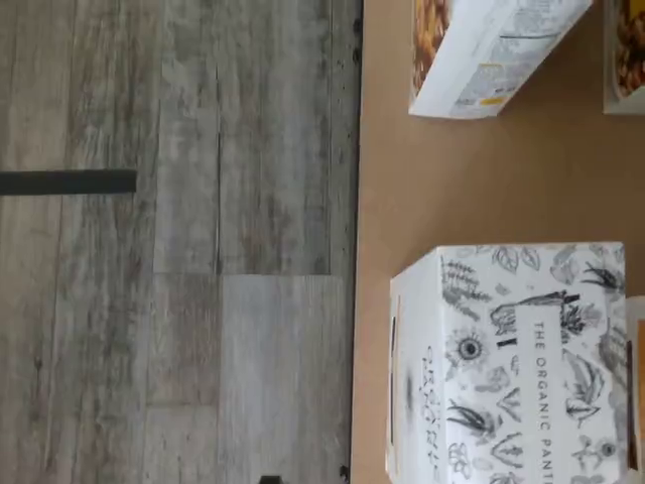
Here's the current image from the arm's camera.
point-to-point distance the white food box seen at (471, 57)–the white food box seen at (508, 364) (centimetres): 17
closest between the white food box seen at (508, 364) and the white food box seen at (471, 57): white food box seen at (508, 364)
